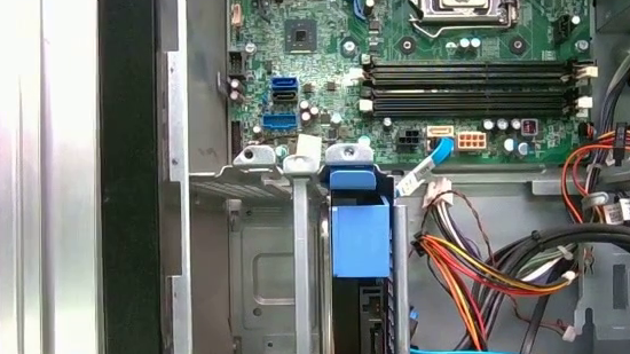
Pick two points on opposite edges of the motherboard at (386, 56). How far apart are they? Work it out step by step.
True size ≈ 24.6 cm
Edges: (229, 56), (590, 56)
Size in pixels = 590 - 229 = 361 px
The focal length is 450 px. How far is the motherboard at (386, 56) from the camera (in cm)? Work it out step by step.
Distance from the camera = focal length * true size / size in pixels = 450 * 24.6 / 361 = 30.7 cm
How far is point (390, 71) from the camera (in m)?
0.302
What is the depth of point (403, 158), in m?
0.309
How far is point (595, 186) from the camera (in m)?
0.292
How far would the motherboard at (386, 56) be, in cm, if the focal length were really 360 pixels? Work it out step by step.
Distance from the camera = focal length * true size / size in pixels = 360 * 24.6 / 361 = 24.5 cm
